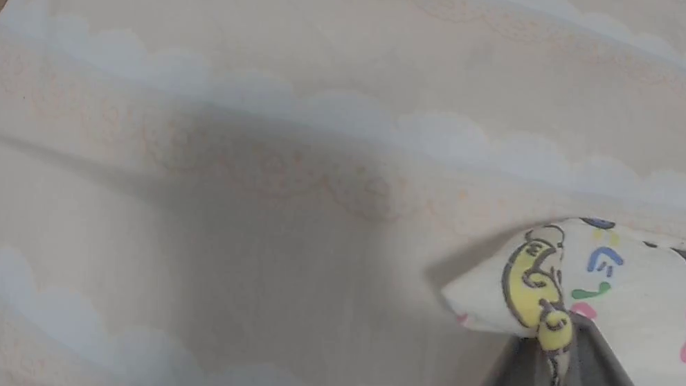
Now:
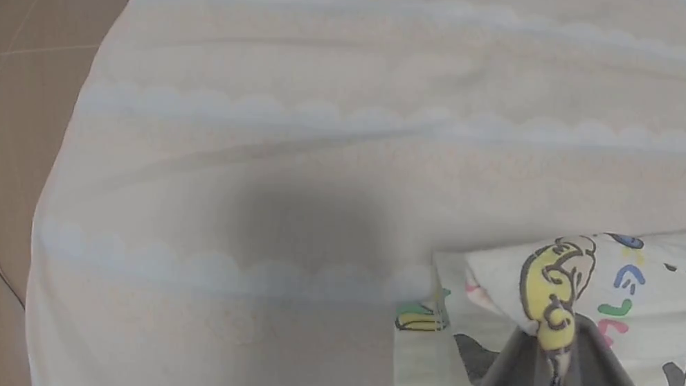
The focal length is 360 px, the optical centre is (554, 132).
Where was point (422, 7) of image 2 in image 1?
[387, 125]
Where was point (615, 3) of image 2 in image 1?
out of view
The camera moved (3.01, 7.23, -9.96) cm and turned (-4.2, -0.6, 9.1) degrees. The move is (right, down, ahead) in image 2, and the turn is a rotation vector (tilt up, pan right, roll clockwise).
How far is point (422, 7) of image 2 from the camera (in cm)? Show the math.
Match in image 1: (387, 125)
Lens distortion: too large to triangulate
Depth ≈ 20.0 cm
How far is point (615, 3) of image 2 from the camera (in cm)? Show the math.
Match in image 1: out of view, so can't triangulate
Depth ≈ 26.4 cm
